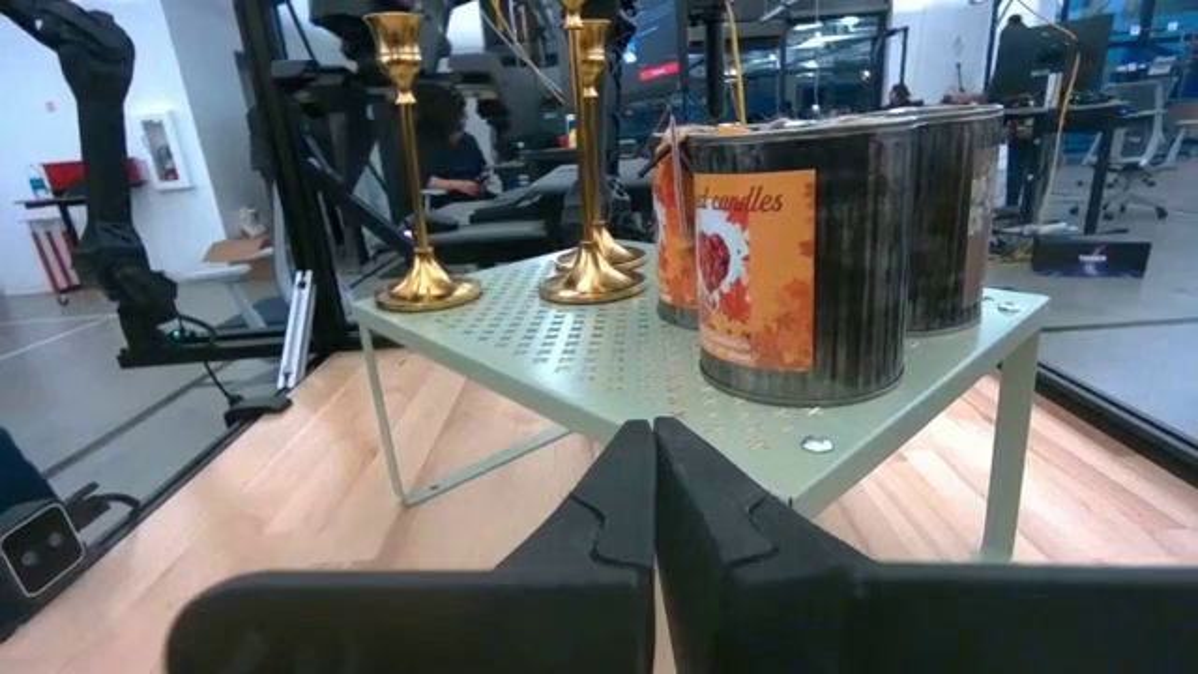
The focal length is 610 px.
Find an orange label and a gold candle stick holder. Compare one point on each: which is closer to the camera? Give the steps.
Orange label: pixel (755, 206), depth ≈ 17.1 cm
Gold candle stick holder: pixel (431, 291), depth ≈ 36.6 cm
Comparison: 17.1 < 36.6
Answer: orange label
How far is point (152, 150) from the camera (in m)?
3.22
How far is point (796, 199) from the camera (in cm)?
16.5
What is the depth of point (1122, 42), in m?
3.31
